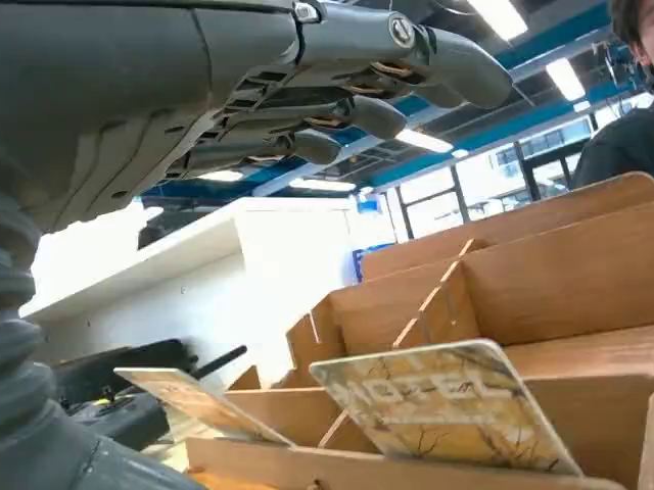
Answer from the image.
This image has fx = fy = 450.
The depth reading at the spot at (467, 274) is 22.7 cm.
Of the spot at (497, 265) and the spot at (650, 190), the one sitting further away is the spot at (497, 265).
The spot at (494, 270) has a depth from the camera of 21.8 cm.
